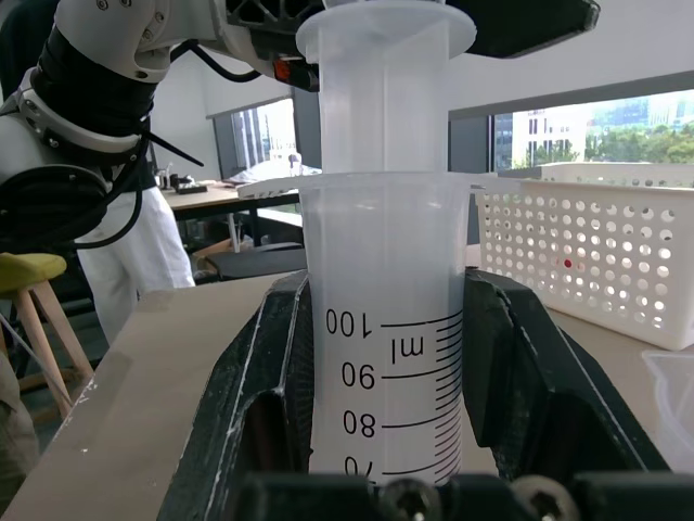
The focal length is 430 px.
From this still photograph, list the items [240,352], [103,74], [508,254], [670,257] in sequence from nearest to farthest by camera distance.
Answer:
1. [240,352]
2. [103,74]
3. [670,257]
4. [508,254]

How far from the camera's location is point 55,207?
0.259 metres

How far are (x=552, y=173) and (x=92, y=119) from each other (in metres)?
0.475

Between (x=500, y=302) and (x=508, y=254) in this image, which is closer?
(x=500, y=302)

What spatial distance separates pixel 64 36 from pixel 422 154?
0.755ft

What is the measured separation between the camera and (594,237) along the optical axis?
37.2 centimetres

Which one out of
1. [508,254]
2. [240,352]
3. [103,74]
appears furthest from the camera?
[508,254]

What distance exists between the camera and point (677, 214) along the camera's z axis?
30.7 cm

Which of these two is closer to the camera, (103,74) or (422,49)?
(422,49)

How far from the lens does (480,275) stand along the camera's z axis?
87 mm

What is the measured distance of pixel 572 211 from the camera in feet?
1.255

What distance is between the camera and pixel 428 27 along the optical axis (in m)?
0.080

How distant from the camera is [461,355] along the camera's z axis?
0.090 m

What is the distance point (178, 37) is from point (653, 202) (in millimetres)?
343

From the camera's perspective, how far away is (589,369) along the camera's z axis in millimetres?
62

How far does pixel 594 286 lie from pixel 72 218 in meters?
0.419

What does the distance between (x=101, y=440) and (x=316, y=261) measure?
0.930 feet

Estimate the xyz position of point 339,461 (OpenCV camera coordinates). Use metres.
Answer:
(0.000, 0.042, 0.089)

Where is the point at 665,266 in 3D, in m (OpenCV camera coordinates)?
(0.249, 0.004, 0.323)

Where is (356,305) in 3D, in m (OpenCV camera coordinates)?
(0.003, 0.009, 0.083)

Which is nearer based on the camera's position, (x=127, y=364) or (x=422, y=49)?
(x=422, y=49)

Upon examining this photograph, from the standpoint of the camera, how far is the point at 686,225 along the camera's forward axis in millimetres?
303

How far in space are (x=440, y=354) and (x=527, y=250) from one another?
15.57 inches
